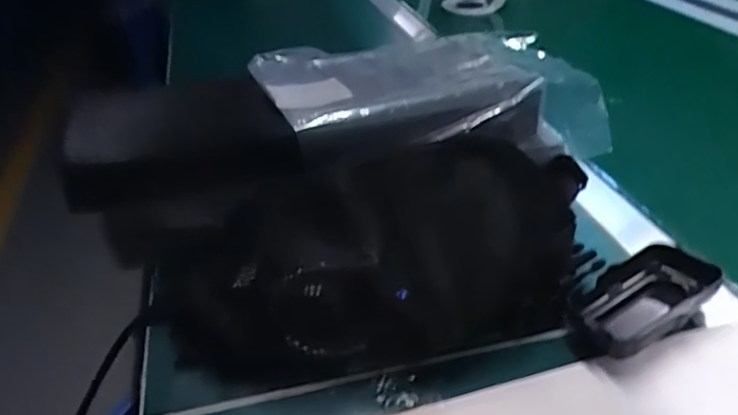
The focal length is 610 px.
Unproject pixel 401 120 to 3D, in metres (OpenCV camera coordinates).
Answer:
(0.024, -0.064, 0.446)

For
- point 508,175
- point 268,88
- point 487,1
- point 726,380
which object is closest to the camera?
point 726,380

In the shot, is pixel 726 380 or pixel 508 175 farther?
pixel 508 175

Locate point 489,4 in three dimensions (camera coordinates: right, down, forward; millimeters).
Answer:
(190, -321, 964)

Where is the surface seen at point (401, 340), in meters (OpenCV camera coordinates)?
(0.020, 0.082, 0.377)

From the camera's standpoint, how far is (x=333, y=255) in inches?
15.36

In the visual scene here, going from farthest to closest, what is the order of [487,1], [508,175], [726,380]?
1. [487,1]
2. [508,175]
3. [726,380]

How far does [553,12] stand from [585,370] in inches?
33.35

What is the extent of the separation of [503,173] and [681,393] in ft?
0.566

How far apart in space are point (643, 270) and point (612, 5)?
79.0cm

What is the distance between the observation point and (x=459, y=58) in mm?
556

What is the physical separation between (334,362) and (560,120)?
26.7cm

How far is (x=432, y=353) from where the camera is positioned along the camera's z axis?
37.8 centimetres

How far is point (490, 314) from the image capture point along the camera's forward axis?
387mm

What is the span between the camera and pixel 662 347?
375 millimetres

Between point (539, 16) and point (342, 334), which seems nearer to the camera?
point (342, 334)

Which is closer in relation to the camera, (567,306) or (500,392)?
(500,392)

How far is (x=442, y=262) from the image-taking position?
39.1 centimetres

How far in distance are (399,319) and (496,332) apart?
6.3 cm

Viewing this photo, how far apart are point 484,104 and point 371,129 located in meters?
0.087

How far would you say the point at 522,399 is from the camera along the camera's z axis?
13.74 inches

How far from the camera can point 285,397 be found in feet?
1.172

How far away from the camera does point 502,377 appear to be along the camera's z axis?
363mm
